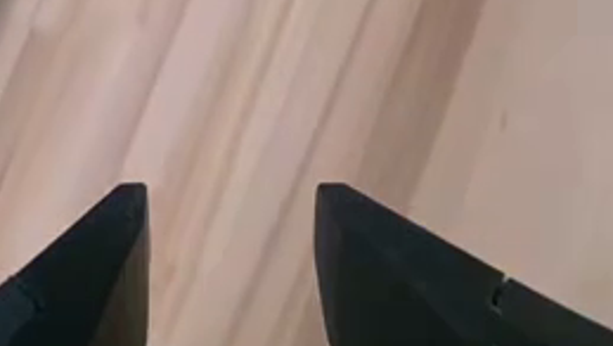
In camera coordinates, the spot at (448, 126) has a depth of 36 cm.
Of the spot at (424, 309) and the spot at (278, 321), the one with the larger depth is the spot at (278, 321).
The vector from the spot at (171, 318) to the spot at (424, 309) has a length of 30 cm.
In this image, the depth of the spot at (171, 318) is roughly 37 cm.
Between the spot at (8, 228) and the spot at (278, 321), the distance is 16 cm.
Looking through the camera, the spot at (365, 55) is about 37 cm away.
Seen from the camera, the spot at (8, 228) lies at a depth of 40 cm.
